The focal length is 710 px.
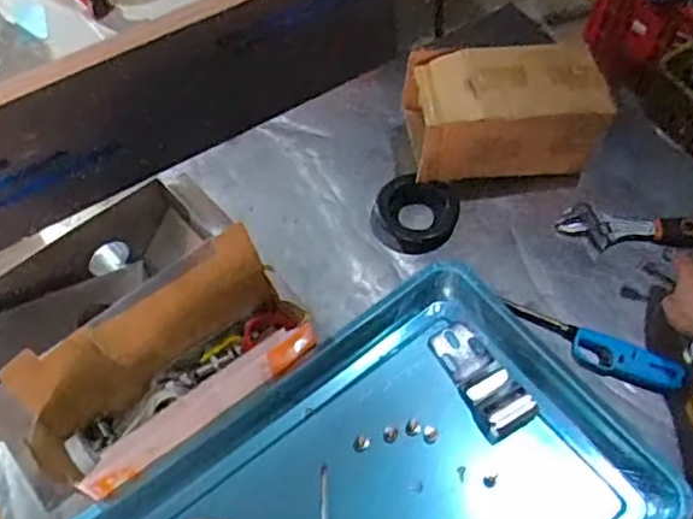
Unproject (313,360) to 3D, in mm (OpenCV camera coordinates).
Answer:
(-37, 117, 814)

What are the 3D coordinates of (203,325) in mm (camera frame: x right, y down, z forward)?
(-165, 77, 818)

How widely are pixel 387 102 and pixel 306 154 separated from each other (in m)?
0.146

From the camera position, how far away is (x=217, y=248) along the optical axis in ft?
2.493

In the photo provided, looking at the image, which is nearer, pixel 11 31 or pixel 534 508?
pixel 534 508

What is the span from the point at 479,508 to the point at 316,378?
22.8 cm

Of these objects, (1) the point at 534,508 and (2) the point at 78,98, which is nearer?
(1) the point at 534,508

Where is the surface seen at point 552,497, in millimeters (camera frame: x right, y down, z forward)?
(224, 259, 764)

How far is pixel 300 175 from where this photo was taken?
1.021m

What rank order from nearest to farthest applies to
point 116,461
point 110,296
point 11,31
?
point 116,461 < point 110,296 < point 11,31

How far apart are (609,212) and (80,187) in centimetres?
79.6

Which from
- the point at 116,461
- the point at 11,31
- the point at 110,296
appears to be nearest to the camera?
the point at 116,461

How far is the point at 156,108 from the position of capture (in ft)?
3.579

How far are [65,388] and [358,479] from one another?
0.324 m

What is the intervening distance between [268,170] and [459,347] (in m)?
0.383

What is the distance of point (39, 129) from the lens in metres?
1.028

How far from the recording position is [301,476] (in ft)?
2.542

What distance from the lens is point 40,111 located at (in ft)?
3.306

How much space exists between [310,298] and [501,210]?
0.296 metres

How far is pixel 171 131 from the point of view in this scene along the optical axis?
1133mm

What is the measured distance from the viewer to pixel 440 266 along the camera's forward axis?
2.808 ft

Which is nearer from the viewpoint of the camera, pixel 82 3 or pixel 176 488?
pixel 176 488

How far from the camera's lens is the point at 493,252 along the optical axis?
36.50 inches
